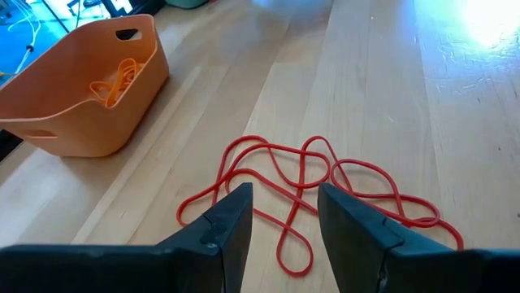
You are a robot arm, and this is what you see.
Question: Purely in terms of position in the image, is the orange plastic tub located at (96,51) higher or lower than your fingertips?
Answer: In the image, the orange plastic tub located at (96,51) appears higher than the fingertips.

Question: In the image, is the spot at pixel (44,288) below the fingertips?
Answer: Yes.

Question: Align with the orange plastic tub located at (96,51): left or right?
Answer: Left.

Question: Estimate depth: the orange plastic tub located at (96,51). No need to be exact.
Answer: I'd say 29 cm.

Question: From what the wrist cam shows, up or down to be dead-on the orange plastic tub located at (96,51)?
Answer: Camera frame says up.

